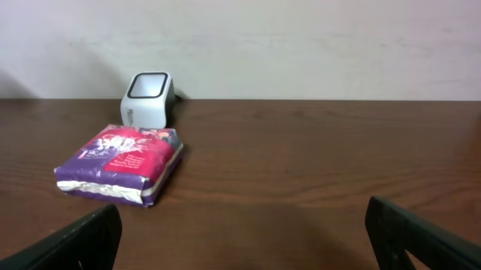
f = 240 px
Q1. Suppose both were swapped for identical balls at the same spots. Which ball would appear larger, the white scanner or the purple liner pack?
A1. the purple liner pack

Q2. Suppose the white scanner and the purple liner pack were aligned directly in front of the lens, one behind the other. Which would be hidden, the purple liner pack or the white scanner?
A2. the white scanner

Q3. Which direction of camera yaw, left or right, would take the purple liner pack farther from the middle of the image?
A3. right

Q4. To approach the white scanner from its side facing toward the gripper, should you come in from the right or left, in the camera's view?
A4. right

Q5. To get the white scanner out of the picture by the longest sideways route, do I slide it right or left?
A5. right

